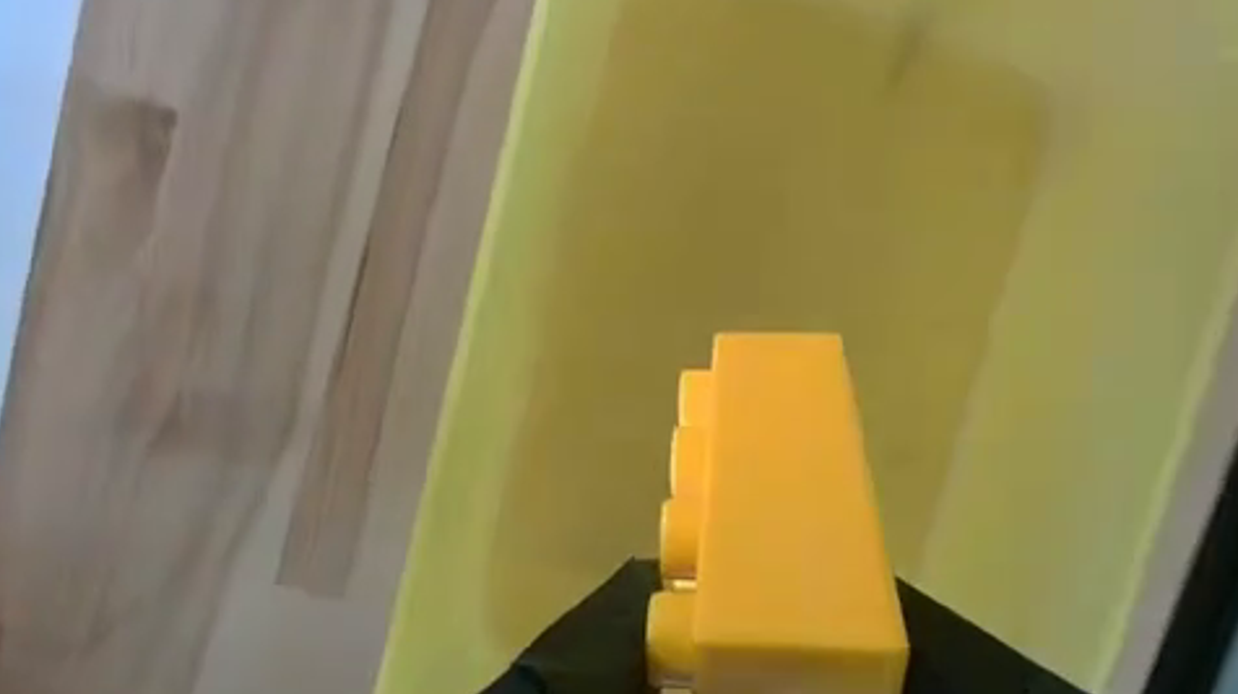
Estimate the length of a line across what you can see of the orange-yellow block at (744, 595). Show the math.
Real span ≈ 2.5 cm
Opposite edges: (654, 595), (898, 595)
Span in the image = 898 − 654 = 244 px
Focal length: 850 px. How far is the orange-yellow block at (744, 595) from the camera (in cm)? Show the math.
Distance = focal length × real span ÷ span in the image = 850 × 2.5 ÷ 244 = 8.7 cm
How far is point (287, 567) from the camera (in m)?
0.203
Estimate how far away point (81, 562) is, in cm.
19.4
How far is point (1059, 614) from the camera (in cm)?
22.9
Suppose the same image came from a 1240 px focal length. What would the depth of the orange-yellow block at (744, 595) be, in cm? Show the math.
Distance = focal length × real span ÷ span in the image = 1240 × 2.5 ÷ 244 = 12.7 cm
